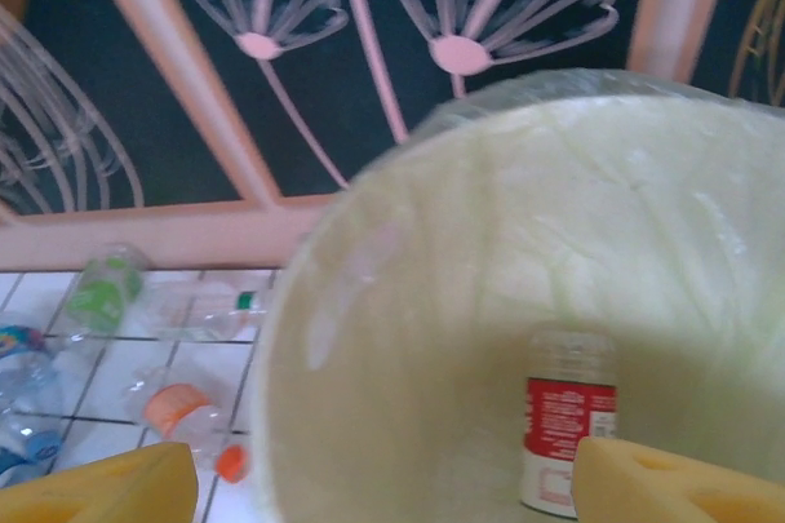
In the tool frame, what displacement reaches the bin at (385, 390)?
right: 0.6 cm, down: 12.6 cm, forward: 17.9 cm

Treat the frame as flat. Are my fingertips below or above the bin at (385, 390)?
below

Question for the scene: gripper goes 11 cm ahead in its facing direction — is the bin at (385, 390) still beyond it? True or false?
true

